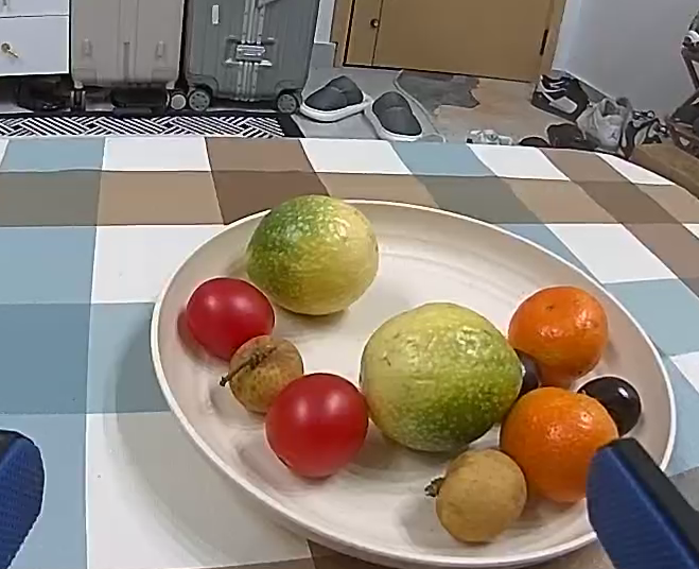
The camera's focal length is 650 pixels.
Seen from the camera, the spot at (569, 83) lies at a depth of 84 in.
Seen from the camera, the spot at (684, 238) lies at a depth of 16 in.
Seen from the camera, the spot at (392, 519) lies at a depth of 8 in.
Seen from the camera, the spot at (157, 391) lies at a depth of 9 in.
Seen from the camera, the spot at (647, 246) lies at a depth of 15 in.
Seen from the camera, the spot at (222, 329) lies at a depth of 9 in.
